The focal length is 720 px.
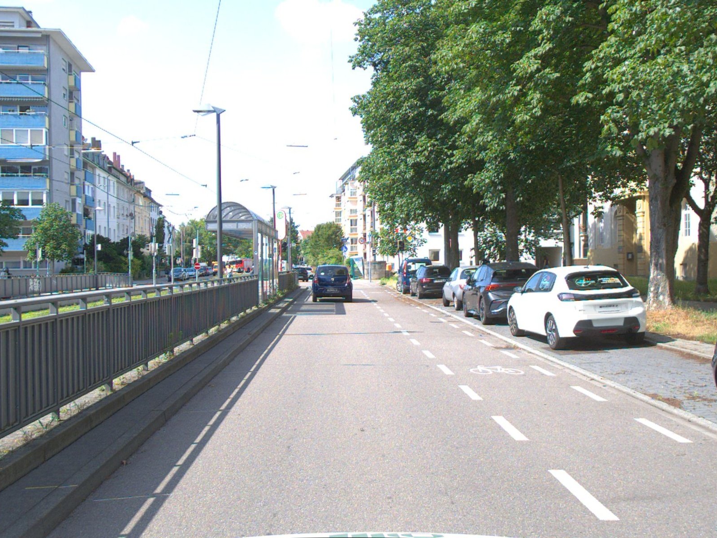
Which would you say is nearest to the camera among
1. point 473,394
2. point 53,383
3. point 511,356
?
point 53,383

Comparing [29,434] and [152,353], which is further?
[152,353]

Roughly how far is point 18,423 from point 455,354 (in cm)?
890

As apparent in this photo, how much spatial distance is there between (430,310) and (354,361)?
1317 cm

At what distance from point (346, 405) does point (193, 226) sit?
61758 mm

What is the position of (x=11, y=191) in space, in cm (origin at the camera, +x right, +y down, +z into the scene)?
(-3201, -678, 6629)

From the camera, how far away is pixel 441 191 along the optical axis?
2878 cm

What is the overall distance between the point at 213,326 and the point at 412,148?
1876 cm

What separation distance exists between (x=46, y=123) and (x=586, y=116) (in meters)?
59.6

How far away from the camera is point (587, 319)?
13.0 meters

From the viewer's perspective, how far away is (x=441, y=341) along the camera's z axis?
15187 mm

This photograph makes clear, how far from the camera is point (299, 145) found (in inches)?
1731

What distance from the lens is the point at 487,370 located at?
1096cm

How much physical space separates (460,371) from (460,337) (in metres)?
5.47

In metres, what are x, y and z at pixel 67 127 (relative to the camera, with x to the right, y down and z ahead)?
(-29.89, -13.90, 73.79)

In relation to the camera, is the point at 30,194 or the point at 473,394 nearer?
the point at 473,394

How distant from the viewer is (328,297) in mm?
30375

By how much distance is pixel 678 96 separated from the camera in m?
9.76

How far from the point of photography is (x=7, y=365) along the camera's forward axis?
15.9 ft

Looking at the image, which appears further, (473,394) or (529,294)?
(529,294)

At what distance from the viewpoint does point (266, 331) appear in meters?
16.8

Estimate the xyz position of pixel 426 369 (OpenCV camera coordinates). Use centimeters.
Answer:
(102, 144, 1092)

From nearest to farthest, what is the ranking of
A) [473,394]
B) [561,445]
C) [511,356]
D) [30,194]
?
[561,445] < [473,394] < [511,356] < [30,194]
